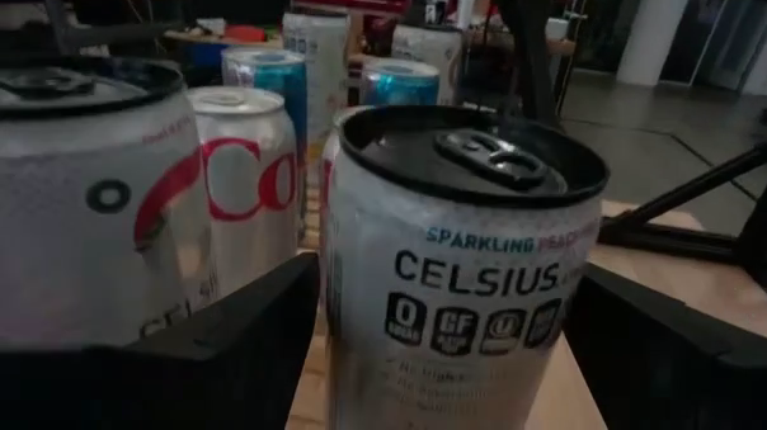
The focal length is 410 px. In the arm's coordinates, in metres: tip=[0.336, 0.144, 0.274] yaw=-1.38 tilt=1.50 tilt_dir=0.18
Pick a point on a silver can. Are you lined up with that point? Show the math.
Silver can: at (244, 121)
Going straight down, the gripper lands at: (447, 277)
Gap right in the picture ≈ -0.086 m
Gap up in the picture ≈ 0.093 m
Picture right, in the arm's axes = (cos(yaw), sin(yaw)) = (cos(-1.38), sin(-1.38)) = (0.190, -0.982)
Picture up, in the arm's axes = (-sin(yaw), cos(yaw)) = (0.982, 0.190)
Move = gap right × picture right + gap up × picture up = -0.086 × (0.190, -0.982) + 0.093 × (0.982, 0.190) = (0.075, 0.102) m
Goal = tip + move = (0.336, 0.144) + (0.075, 0.102) = (0.411, 0.246) m
Distance to move = √(0.075² + 0.102²) = 0.127 m
Lined up (within 0.02 m)? 0.127 ≥ 0.02, so no
